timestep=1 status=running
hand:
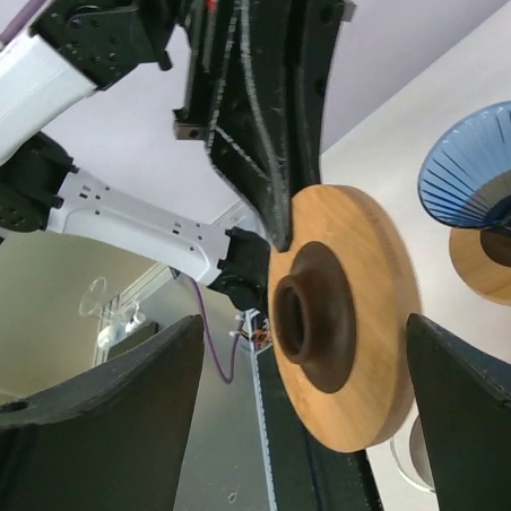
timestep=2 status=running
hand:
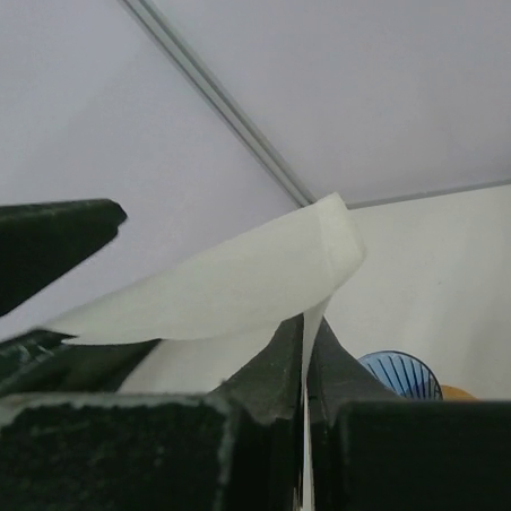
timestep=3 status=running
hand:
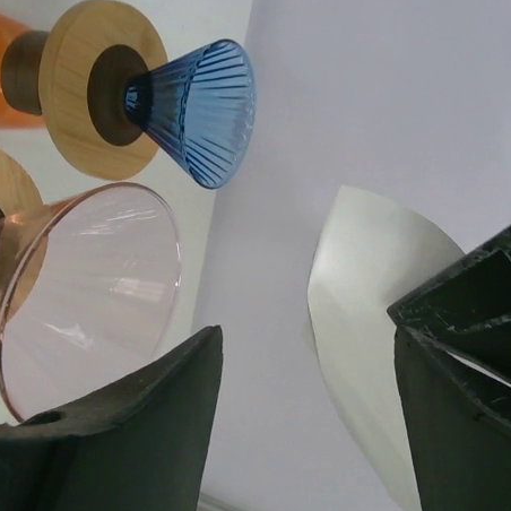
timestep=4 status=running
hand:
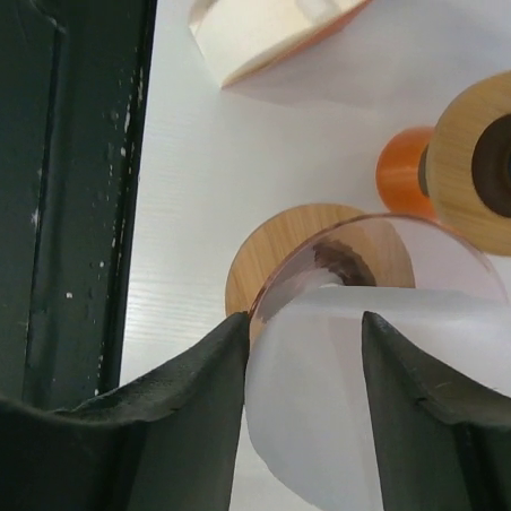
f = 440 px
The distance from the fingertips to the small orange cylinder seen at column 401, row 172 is 25 cm.
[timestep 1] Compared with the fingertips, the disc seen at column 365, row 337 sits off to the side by 2 cm to the right.
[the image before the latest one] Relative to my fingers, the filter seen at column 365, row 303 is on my right.
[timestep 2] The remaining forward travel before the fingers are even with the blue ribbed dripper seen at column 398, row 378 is 7 cm.
